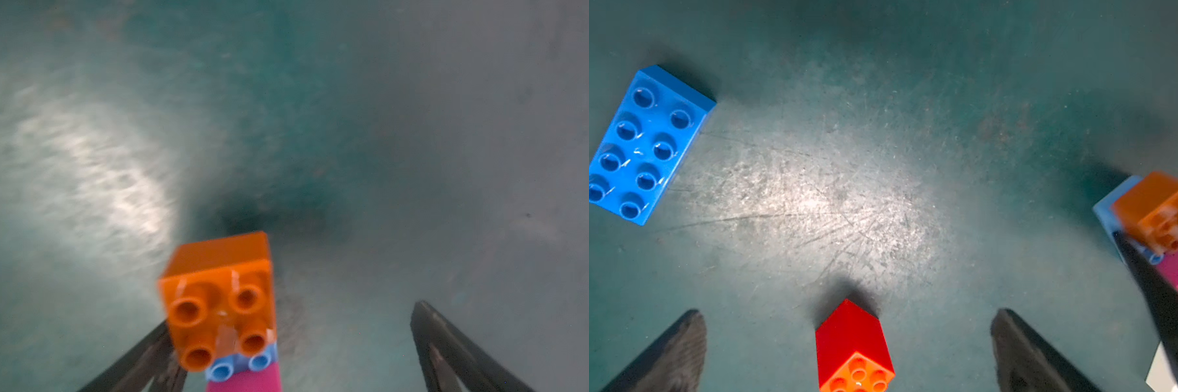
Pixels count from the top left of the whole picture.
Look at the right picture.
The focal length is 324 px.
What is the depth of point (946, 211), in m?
0.197
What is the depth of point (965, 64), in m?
0.172
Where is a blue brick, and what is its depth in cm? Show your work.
Location: (646, 145)
Endpoints: (605, 209), (681, 80)
Size in the image = √((681 − 605)² + (209 − 80)²) = 150 px
Physical size ≈ 6.5 cm
Depth = focal length × physical size / size in the image = 324 × 6.5 / 150 = 14.0 cm
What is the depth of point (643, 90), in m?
0.136
